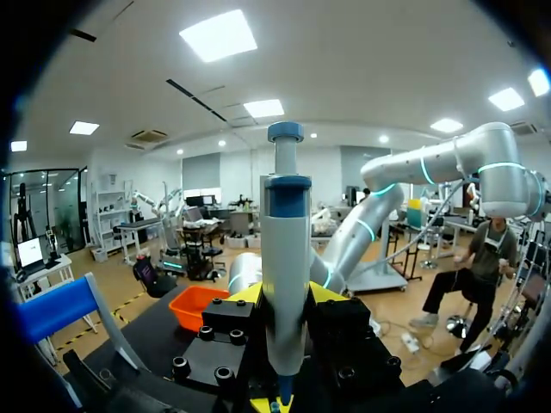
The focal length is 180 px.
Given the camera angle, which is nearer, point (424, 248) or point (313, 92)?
point (313, 92)

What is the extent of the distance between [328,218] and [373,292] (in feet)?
3.609

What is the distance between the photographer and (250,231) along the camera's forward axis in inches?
158.56

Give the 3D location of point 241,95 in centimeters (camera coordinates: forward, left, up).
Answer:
(222.6, 63.4, 177.7)

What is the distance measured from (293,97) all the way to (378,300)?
300.9 cm

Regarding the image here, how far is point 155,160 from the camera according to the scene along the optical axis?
4.453 m

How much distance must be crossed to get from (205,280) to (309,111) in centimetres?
329.4

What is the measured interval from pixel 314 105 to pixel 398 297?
3106mm

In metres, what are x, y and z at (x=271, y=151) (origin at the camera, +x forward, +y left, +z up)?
(5.102, 0.372, 1.848)

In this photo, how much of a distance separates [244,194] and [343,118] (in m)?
3.467

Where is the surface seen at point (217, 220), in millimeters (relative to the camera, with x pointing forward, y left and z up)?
(2538, 973, -79)

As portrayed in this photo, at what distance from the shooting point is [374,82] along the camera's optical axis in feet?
5.656

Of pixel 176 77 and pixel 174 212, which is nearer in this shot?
pixel 176 77

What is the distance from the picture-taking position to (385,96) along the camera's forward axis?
2037 mm

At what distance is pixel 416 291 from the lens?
5.494 ft

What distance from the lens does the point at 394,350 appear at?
36.35 inches

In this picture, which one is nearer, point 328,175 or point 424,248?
point 424,248

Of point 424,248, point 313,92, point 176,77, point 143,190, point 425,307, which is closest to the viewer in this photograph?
point 425,307

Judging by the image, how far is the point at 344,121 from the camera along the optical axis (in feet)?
10.861

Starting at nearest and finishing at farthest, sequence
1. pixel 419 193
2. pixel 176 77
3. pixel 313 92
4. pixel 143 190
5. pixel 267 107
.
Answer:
pixel 176 77 → pixel 313 92 → pixel 267 107 → pixel 143 190 → pixel 419 193

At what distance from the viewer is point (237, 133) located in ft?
12.300

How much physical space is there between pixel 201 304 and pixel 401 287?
2193 mm

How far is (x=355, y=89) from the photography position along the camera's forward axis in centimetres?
202.5
